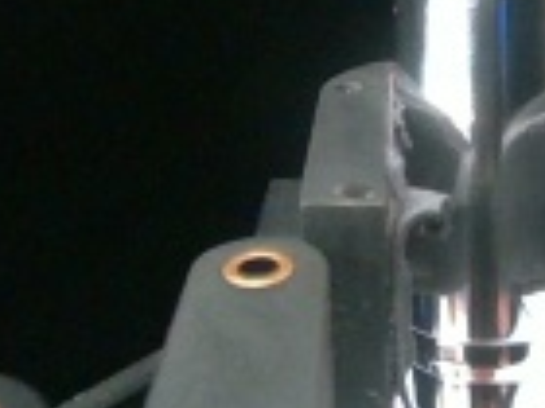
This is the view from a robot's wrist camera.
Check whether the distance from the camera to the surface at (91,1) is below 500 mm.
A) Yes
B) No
B)
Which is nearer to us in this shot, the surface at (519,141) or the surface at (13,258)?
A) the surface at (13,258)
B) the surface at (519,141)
B)
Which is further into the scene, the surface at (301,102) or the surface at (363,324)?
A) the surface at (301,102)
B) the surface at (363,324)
A)
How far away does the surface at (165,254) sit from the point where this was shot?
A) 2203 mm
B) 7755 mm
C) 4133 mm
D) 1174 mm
D)
